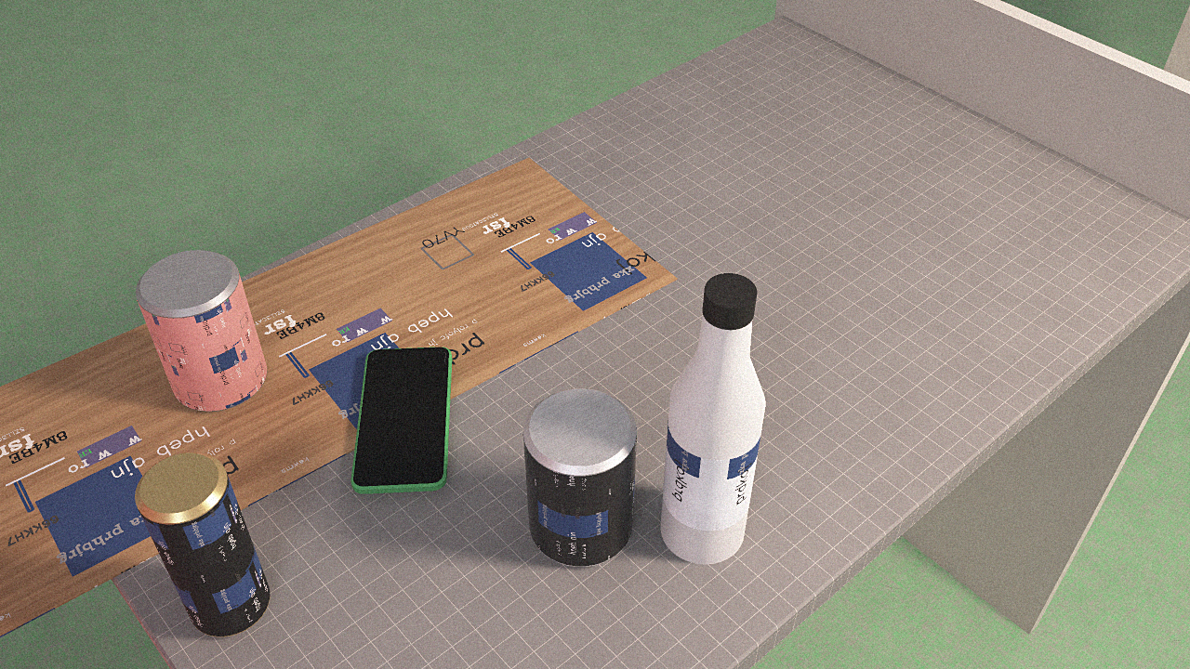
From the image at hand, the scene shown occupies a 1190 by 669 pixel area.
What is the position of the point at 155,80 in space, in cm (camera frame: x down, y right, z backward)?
(-57.7, -99.6, -251.0)

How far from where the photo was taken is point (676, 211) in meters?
1.05

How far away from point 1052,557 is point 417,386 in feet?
3.04

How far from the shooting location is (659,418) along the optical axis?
0.87m

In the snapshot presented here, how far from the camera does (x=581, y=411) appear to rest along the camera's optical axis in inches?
28.62

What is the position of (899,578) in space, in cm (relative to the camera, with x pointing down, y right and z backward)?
(34.7, 43.4, -157.6)

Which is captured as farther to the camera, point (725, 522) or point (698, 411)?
point (725, 522)

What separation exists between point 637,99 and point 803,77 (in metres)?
0.19

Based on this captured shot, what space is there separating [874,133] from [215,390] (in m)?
0.70

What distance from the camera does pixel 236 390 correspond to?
86.0 cm

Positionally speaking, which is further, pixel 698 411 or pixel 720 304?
pixel 698 411

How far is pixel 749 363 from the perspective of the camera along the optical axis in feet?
2.19

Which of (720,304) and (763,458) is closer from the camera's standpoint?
(720,304)

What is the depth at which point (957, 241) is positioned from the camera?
1.02 m

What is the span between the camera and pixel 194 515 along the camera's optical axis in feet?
2.10

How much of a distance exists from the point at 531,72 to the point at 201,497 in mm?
2015

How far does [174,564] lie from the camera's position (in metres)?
0.67
